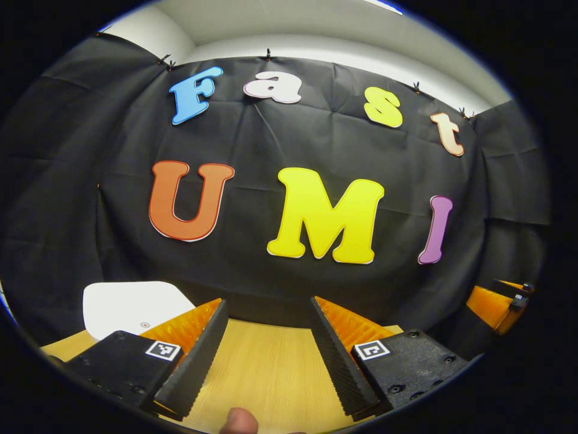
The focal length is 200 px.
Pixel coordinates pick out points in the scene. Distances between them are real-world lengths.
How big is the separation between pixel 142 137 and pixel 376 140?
85.4 centimetres

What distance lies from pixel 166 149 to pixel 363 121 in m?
0.706

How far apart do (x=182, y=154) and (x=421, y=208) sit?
2.755ft

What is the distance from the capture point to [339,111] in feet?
1.872

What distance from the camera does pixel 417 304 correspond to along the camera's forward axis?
0.566 meters

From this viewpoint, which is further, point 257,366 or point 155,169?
point 155,169

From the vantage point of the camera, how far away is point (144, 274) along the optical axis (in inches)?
21.24

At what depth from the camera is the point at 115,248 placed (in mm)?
514

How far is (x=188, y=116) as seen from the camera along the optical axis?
1.788ft

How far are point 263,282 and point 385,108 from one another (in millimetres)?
850

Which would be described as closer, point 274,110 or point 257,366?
point 257,366

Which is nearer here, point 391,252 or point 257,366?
point 257,366

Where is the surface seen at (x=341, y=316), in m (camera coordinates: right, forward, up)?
(0.036, 0.106, -0.072)

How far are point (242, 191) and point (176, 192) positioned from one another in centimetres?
22.8

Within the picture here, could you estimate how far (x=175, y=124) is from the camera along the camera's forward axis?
0.545 meters

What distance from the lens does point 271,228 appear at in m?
0.549

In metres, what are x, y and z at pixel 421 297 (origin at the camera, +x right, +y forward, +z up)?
(0.535, 0.564, -0.349)

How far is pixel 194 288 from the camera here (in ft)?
1.797

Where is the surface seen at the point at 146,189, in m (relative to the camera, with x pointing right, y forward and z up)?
(-0.500, 0.540, 0.116)

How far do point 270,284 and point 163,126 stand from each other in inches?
29.82

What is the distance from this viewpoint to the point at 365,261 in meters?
0.556
